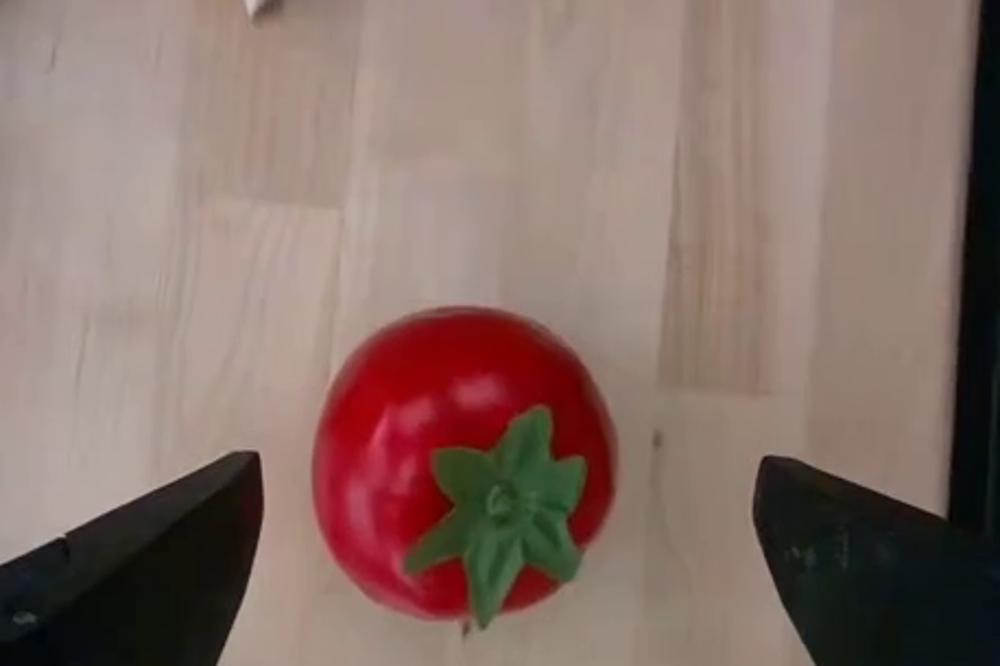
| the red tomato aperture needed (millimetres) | 64 |
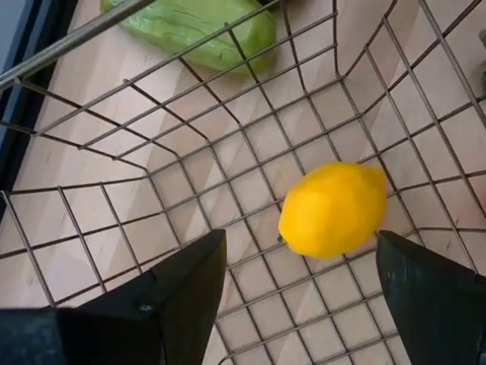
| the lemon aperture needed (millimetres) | 61 |
